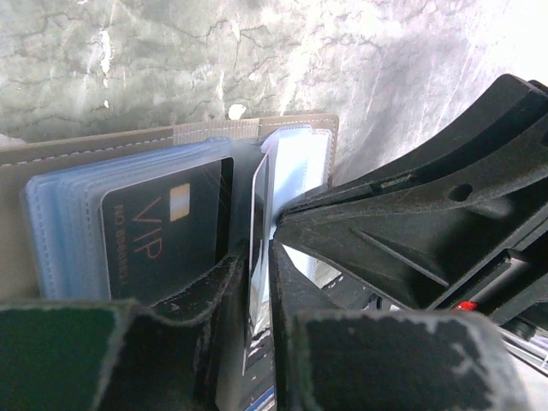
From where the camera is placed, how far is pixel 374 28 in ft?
0.60

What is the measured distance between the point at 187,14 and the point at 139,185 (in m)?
0.06

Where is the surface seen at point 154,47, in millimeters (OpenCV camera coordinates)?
(-36, -49, 102)

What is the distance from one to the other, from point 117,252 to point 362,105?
0.539 ft

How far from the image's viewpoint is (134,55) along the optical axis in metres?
0.10

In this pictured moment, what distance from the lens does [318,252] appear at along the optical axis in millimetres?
161

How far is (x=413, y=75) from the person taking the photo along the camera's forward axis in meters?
0.24

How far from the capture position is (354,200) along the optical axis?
0.15m

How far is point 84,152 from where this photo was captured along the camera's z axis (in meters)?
0.10

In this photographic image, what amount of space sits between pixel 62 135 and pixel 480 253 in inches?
6.05

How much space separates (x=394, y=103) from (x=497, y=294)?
0.14m

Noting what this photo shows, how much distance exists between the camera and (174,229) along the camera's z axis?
0.11 metres

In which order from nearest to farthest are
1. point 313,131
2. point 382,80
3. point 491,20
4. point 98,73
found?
point 98,73 → point 313,131 → point 382,80 → point 491,20

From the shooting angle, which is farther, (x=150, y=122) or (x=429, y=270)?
(x=429, y=270)

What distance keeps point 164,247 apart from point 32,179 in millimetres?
40

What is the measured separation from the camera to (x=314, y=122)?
0.17m

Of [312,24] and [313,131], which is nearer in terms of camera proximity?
[312,24]

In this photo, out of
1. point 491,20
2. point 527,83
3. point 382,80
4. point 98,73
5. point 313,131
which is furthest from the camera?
point 491,20

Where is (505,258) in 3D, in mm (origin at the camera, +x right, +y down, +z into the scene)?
(91, 20, 129)

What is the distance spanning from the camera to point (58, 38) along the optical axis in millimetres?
84

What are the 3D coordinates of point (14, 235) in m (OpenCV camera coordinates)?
(-0.069, 0.007, 0.088)

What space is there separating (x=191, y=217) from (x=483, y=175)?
0.353 feet

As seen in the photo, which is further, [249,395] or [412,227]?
[249,395]
